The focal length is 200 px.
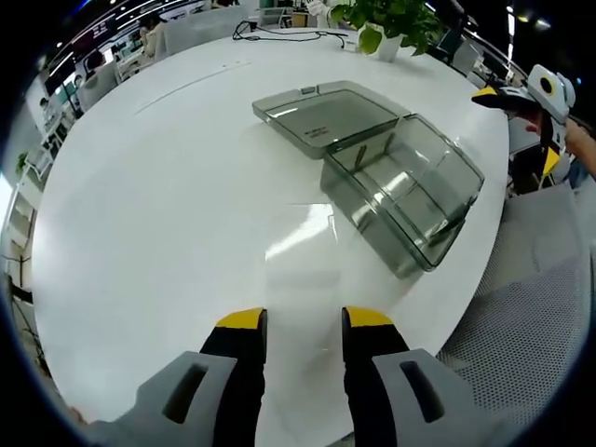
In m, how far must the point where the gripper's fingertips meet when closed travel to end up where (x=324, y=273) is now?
0.036

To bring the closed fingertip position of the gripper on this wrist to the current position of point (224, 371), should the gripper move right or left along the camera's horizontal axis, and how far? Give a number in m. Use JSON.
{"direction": "left", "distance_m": 0.031}

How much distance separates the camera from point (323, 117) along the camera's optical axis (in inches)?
7.44

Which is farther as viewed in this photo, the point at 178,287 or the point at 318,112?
the point at 318,112

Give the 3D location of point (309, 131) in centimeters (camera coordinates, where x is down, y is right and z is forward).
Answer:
(-8.6, 0.7, 17.2)

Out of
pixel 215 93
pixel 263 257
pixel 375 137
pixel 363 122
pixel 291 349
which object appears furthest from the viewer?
pixel 215 93

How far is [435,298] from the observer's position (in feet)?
0.443

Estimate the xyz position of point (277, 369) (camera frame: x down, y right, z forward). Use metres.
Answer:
(0.103, -0.017, 0.108)

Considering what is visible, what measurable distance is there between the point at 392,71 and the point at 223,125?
490 mm

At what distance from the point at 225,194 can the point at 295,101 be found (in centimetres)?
13.7

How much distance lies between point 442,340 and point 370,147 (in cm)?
19.7

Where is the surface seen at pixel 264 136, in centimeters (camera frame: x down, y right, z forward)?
(-9.7, -4.3, 20.4)

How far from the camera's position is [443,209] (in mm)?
176

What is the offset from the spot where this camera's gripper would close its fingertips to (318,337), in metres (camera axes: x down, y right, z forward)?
(0.023, 0.007, 0.006)

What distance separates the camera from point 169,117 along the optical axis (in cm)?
22.6

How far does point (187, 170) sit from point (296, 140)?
120 mm

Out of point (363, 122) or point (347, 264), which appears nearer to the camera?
point (347, 264)

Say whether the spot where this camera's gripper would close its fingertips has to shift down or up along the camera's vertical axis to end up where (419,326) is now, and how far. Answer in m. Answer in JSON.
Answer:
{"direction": "down", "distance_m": 0.028}

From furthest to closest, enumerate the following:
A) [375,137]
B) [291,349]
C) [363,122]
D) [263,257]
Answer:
[363,122] → [375,137] → [263,257] → [291,349]

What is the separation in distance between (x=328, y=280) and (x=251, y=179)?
11.2 cm

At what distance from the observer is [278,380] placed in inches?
4.11

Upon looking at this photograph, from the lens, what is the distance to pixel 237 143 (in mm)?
197

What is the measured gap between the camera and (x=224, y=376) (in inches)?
1.89

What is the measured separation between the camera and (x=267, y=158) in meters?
0.189

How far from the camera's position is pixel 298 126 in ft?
0.575

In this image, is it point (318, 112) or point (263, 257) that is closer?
point (263, 257)

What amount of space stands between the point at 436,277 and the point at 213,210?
209 mm
